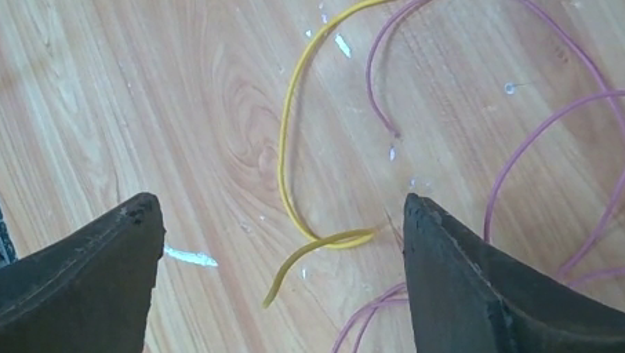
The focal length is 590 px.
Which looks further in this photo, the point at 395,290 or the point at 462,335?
the point at 395,290

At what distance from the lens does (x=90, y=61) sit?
252 mm

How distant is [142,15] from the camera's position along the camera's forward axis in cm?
23.2

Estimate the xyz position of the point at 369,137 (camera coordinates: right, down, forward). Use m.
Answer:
(0.018, -0.013, 0.189)

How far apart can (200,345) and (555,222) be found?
0.145 meters

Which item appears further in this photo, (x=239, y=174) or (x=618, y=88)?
(x=239, y=174)

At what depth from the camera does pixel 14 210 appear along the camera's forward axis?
296 millimetres

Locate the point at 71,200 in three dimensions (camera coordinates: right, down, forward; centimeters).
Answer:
(-11.1, 1.1, 27.1)

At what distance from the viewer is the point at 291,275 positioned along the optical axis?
212 mm

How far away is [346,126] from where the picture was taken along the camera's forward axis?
0.192 metres

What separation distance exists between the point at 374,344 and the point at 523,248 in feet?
0.196

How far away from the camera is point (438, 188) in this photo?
0.179m

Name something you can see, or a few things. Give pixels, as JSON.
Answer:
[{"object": "yellow cable", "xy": [284, 130]}, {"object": "purple cable", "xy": [624, 137]}]

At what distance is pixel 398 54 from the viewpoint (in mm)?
180

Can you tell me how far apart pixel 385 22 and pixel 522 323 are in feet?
0.416

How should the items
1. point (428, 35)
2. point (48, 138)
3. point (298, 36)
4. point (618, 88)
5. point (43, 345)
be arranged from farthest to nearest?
point (48, 138)
point (298, 36)
point (428, 35)
point (618, 88)
point (43, 345)

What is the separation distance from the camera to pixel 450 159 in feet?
0.577

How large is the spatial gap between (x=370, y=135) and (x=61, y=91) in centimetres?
15.5
